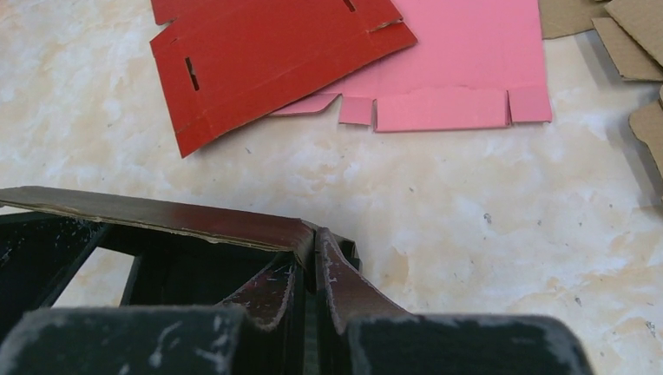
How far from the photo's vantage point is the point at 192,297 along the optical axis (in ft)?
0.725

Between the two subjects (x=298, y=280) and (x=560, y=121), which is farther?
(x=560, y=121)

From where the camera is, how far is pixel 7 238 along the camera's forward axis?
0.143m

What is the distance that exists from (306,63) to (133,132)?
0.148m

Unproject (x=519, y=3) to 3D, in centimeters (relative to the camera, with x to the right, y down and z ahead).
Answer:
(12.2, -11.9, 24.3)

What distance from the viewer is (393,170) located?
0.229 m

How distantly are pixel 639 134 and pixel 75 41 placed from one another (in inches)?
17.30

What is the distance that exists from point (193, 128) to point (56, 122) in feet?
0.498

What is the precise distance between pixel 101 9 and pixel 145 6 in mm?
52

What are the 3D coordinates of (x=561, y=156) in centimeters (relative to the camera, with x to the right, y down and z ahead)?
(12.8, -1.7, 21.0)

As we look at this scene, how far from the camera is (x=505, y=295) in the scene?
7.59 inches

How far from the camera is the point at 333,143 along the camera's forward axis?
24.5 centimetres

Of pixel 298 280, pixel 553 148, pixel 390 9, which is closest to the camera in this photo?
pixel 298 280

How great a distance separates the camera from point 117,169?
0.912 feet

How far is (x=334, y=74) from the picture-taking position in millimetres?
246

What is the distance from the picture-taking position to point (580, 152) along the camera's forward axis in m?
0.209

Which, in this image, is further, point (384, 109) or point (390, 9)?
point (390, 9)

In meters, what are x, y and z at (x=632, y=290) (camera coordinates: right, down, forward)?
(0.144, 0.049, 0.182)

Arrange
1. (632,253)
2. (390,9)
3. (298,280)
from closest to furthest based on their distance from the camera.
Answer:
(298,280) < (632,253) < (390,9)

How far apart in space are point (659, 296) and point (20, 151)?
446 millimetres

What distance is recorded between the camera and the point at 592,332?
7.06 inches

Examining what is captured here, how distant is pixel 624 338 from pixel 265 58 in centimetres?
25.7
